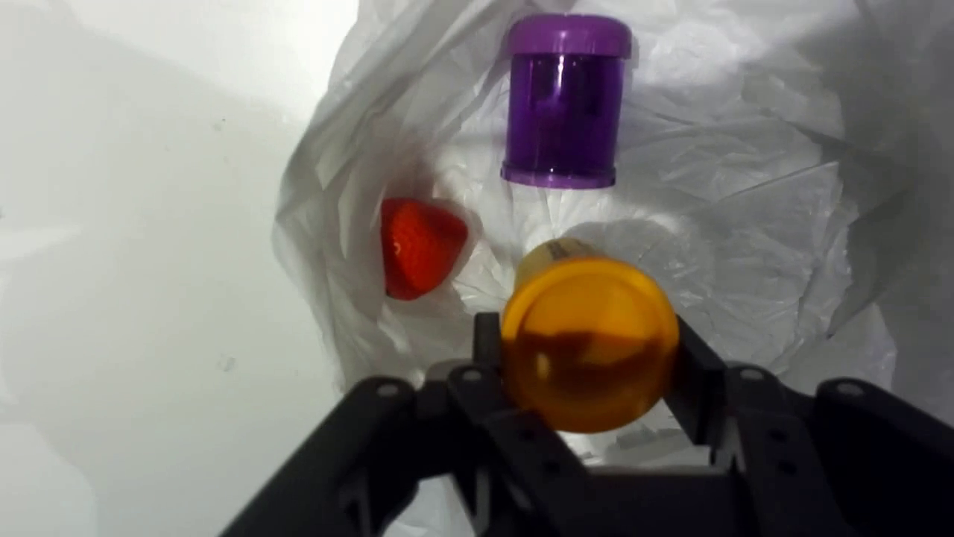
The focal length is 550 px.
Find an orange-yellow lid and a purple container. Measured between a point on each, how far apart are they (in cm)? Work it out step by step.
Orange-yellow lid: at (591, 327), depth ≈ 14.9 cm
Purple container: at (571, 49), depth ≈ 18.3 cm
Gap across the image ≈ 9.0 cm
Depth gap = 18.3 − 14.9 = 3.4 cm
Total distance = √(gap across the image² + depth gap²) = √(9.0² + 3.4²) = 9.6 cm
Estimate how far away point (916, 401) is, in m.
0.225
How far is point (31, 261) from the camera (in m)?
0.279
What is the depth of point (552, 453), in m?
0.092
